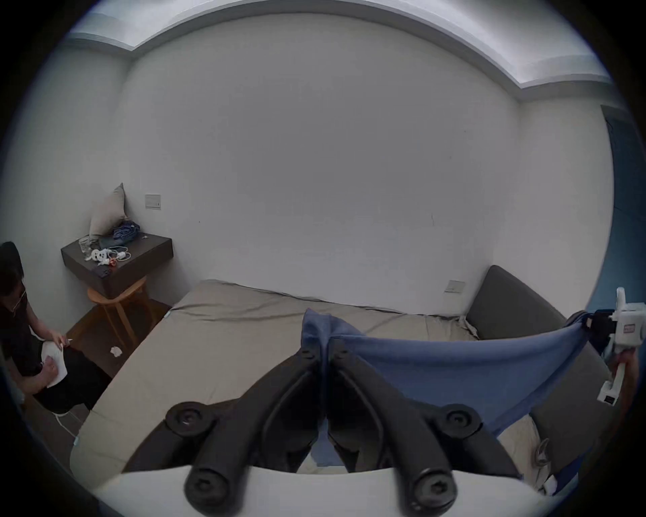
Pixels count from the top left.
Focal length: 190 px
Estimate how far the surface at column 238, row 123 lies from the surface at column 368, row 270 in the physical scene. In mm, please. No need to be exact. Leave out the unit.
1102
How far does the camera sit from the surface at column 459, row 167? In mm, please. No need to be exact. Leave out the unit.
850
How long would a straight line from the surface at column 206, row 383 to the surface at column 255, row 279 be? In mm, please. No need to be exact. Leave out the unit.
695
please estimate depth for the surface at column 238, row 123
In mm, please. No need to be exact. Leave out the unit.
780
